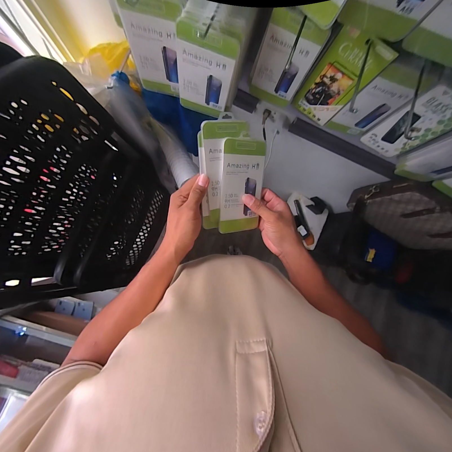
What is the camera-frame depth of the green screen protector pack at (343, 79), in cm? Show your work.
Edges: (375, 38), (315, 121)
Real span across the view ≈ 18.5 cm
Span in pixels = √((375 − 315)² + (121 − 38)²) = 102 px
Focal length ≈ 210 px
Depth = focal length × real span ÷ span in pixels = 210 × 18.5 ÷ 102 = 38.1 cm
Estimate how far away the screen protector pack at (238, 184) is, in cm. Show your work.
Edges: (245, 138), (239, 231)
Real span across the view ≈ 17.1 cm
Span in pixels = √((245 − 239)² + (231 − 138)²) = 93 px
Depth = focal length × real span ÷ span in pixels = 210 × 17.1 ÷ 93 = 38.6 cm
